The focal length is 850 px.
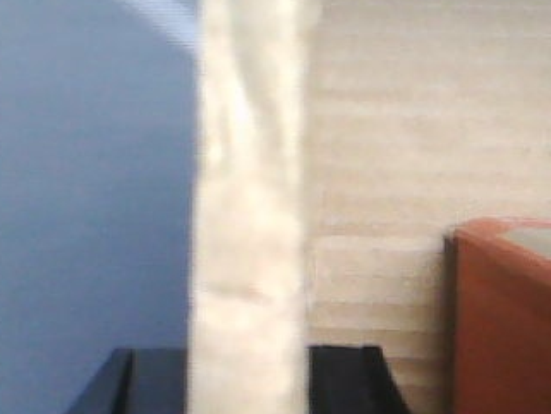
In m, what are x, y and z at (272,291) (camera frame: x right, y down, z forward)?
(0.000, 0.008, 0.083)

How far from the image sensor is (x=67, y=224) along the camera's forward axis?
0.55m

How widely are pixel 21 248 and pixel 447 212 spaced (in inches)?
13.90

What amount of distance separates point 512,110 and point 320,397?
0.559 ft

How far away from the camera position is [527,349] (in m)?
0.17

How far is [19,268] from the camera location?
0.52 meters

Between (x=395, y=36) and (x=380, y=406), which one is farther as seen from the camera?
(x=395, y=36)

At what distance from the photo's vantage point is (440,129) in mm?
244

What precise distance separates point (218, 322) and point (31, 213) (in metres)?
0.49

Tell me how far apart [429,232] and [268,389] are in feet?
0.56

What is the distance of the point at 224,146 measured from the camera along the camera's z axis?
83 millimetres

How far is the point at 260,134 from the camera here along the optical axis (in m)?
0.08

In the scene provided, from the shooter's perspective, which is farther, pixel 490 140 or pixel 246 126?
pixel 490 140

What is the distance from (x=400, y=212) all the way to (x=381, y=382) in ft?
0.48

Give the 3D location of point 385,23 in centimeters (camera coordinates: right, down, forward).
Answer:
(3.1, -5.2, 23.9)

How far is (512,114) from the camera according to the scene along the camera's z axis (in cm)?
24.7

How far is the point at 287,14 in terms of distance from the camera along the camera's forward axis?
0.279ft

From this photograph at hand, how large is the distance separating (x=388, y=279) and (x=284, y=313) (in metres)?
0.16

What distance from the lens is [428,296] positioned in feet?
0.80

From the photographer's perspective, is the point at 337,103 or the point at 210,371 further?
the point at 337,103

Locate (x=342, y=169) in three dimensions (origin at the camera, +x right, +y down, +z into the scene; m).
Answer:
(0.019, -0.011, 0.239)
